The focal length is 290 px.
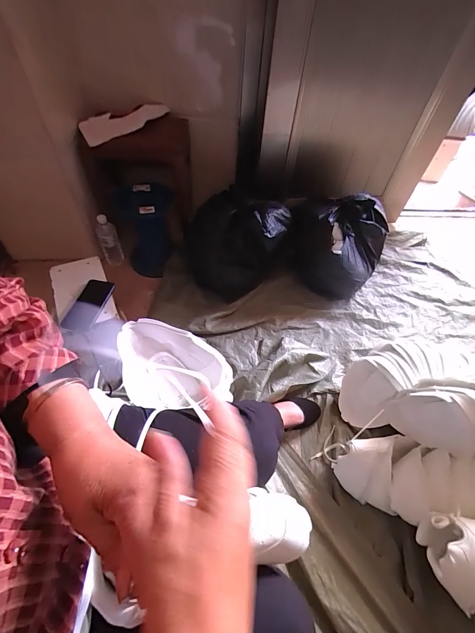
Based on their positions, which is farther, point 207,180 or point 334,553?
point 207,180

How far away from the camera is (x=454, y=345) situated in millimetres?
1067

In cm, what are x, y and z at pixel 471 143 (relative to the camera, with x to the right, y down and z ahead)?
(122.6, -90.8, 153.9)

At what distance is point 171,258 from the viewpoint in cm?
113.1

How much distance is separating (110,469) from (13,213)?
1.15 metres

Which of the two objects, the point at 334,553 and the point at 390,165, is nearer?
the point at 334,553

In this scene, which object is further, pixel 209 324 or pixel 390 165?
pixel 390 165

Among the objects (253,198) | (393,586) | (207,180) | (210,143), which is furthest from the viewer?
(207,180)

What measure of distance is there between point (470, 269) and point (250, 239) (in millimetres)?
1059

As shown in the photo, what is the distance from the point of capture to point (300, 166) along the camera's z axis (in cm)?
127.5

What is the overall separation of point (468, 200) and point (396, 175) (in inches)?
28.33

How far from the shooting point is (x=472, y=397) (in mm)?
644

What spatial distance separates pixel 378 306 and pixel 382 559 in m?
0.79

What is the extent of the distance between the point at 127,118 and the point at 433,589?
1.44 metres

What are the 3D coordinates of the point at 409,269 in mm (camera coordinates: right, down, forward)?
(752, -205, 1281)

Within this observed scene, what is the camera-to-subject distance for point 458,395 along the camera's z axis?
0.66m

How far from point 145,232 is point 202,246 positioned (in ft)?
0.75

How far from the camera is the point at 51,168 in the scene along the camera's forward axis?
3.172 feet

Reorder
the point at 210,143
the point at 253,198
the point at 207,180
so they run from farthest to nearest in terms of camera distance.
the point at 207,180 → the point at 210,143 → the point at 253,198

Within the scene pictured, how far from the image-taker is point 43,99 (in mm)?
833

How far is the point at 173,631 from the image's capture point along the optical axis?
146 millimetres

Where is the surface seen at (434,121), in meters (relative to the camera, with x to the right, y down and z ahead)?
(0.784, -0.777, 1.166)

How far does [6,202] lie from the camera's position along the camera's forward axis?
3.300 ft
